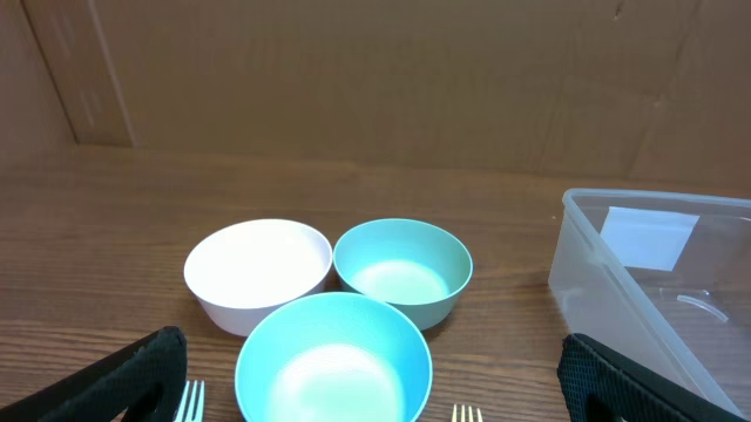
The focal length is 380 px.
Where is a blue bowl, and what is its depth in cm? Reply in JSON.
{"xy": [335, 365], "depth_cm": 27.9}
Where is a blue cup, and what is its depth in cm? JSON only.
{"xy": [403, 261], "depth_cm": 38.7}
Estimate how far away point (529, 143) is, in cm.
59.1
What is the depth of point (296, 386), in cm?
26.3
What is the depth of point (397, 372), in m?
0.268
